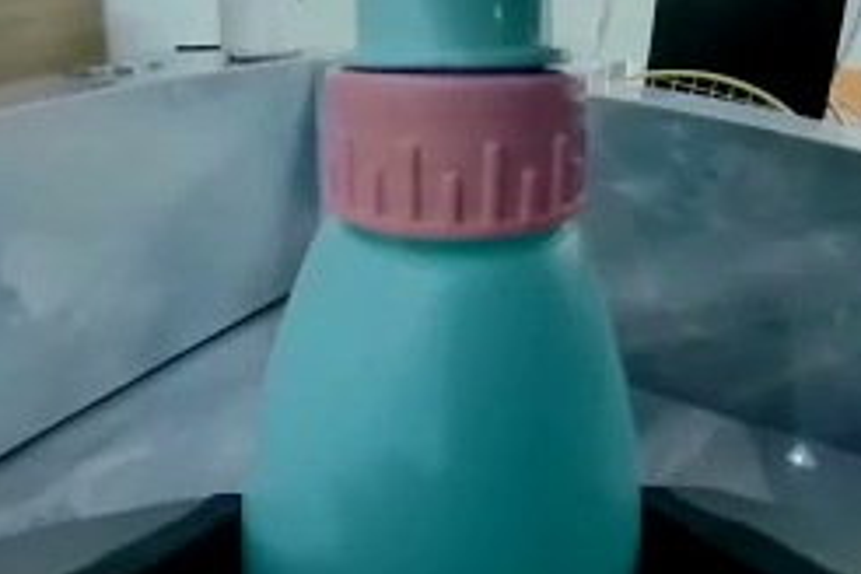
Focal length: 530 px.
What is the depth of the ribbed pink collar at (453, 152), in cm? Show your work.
True size ≈ 1.6 cm
Edges: (453, 75), (453, 239)
Apparent size = 239 − 75 = 164 px
Distance from the camera = focal length × true size / apparent size = 530 × 1.6 / 164 = 5.2 cm
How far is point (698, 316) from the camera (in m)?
0.209
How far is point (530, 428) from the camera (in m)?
0.056
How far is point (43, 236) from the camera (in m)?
0.176
